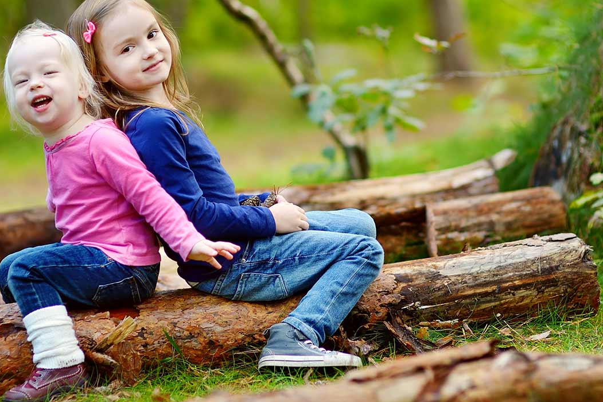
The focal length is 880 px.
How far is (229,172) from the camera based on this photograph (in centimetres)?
959

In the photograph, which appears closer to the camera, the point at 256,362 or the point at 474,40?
the point at 256,362

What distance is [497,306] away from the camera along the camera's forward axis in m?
3.90

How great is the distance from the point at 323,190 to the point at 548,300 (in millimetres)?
1577

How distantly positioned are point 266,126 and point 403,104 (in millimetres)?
7813

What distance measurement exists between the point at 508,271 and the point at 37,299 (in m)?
1.99

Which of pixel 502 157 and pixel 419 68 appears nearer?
pixel 502 157

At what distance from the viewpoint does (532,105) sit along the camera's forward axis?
6138 mm

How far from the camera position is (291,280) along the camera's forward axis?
3660 millimetres

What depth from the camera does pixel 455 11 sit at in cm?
1589

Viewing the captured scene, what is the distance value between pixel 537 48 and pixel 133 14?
14.2 feet

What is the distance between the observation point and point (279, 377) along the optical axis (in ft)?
11.3

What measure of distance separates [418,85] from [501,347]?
2.50 metres

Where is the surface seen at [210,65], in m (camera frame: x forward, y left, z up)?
(15.26, 1.58, 2.35)

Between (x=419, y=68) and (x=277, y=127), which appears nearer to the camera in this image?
(x=277, y=127)

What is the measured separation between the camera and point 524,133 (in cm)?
590

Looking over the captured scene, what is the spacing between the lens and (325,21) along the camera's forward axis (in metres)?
22.9

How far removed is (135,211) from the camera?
3611 millimetres

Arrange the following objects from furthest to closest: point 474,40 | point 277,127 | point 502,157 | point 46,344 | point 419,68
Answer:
point 474,40 → point 419,68 → point 277,127 → point 502,157 → point 46,344

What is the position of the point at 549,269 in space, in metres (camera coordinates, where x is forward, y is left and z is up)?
(3.90, -1.08, -0.30)

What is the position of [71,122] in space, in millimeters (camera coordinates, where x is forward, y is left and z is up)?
(3560, 939, 322)

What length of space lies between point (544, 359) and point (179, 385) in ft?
4.71

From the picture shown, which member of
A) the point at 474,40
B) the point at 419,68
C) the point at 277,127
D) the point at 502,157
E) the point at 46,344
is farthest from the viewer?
the point at 474,40
